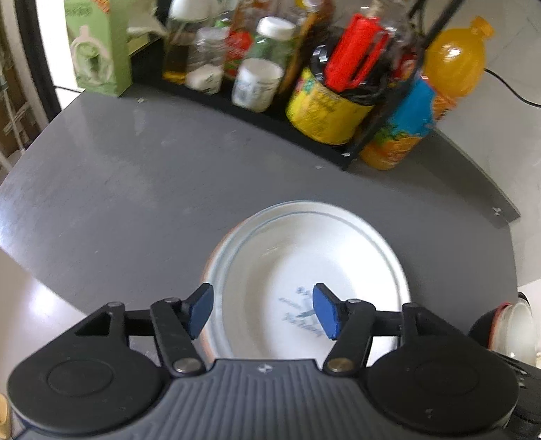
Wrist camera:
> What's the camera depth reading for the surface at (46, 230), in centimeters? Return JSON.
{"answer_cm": 20}
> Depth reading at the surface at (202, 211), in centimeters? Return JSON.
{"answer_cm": 27}
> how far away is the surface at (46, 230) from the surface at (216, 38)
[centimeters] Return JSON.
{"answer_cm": 30}
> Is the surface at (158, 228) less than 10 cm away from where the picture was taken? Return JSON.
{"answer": false}
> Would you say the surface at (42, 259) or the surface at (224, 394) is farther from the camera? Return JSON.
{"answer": "surface at (42, 259)"}
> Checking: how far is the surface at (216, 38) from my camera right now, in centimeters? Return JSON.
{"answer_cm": 26}
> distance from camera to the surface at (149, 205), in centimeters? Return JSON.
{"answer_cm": 25}
